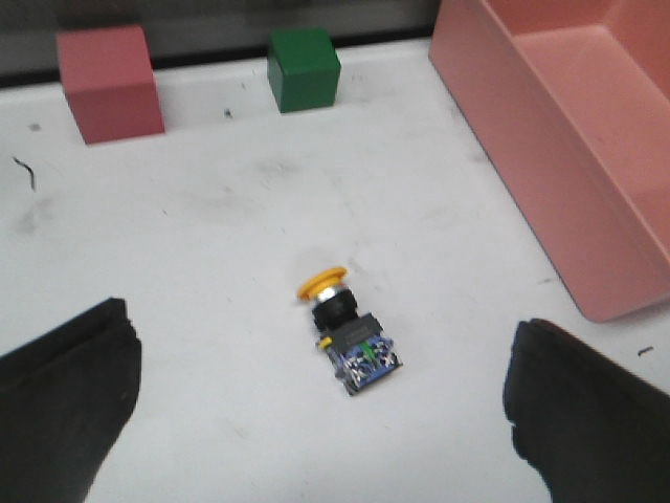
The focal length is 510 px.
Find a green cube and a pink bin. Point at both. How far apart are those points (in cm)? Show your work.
Green cube: at (304, 63), depth ≈ 40.6 cm
Pink bin: at (504, 58), depth ≈ 38.6 cm
Gap in the image plane ≈ 15.1 cm
Depth gap = 40.6 - 38.6 = 2.0 cm
Straight-line distance = √(gap in the image plane² + depth gap²) = √(15.1² + 2.0²) = 15.2 cm
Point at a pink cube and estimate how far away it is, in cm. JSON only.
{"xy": [108, 81], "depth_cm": 35.5}
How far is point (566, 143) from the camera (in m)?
0.34
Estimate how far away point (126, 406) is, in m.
0.09
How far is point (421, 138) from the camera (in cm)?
44.5
